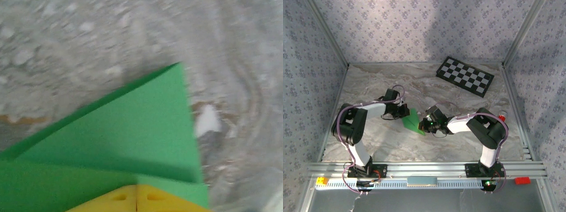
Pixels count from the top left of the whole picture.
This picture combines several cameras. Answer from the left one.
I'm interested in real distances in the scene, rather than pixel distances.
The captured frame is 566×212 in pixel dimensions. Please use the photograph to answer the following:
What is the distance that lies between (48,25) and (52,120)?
0.031 metres

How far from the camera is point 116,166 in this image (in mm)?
94

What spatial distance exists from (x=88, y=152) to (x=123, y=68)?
0.111 feet

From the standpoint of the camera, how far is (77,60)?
81 millimetres

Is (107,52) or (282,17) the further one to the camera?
(282,17)

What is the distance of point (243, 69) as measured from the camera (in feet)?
0.469

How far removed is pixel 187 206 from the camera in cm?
7.3

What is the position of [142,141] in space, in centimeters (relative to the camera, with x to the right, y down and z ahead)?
(0.0, 1.5, 10.0)

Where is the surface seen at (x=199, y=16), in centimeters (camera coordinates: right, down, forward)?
(2.6, -4.1, 11.2)

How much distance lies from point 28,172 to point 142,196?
0.121ft

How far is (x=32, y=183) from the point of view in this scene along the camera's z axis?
2.87 inches

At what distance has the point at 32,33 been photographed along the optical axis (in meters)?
0.071

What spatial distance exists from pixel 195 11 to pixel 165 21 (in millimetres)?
19

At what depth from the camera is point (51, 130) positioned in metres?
0.080

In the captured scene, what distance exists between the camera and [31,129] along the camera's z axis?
7.6 cm

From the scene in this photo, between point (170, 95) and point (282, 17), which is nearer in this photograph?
point (170, 95)

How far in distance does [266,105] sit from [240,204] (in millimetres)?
74

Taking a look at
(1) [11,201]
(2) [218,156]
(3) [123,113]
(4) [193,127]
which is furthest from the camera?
(2) [218,156]

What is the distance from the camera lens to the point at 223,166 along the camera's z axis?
151mm

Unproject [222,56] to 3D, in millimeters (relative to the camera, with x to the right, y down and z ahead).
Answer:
(43, -26, 129)

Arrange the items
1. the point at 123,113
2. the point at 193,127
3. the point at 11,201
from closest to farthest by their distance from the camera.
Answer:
the point at 11,201 < the point at 123,113 < the point at 193,127

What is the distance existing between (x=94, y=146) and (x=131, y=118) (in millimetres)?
18
